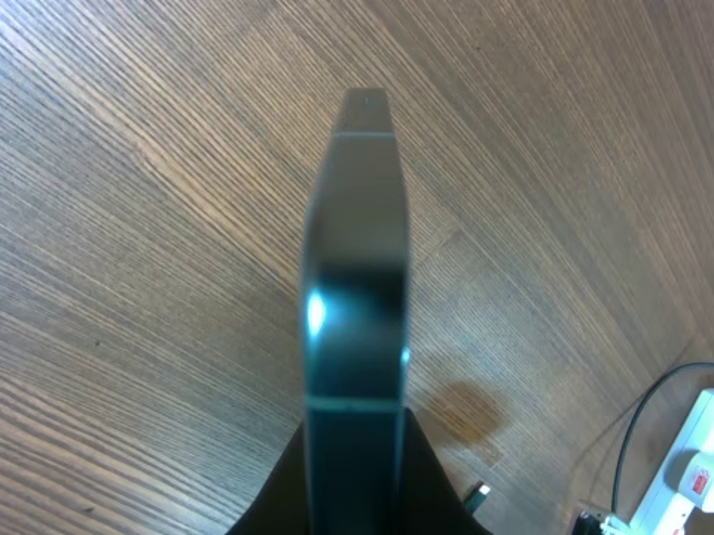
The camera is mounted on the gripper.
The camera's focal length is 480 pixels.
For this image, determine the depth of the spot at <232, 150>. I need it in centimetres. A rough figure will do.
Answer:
24 centimetres
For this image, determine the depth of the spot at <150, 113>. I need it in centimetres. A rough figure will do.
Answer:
22 centimetres
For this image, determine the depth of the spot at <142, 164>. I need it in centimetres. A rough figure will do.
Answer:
23 centimetres
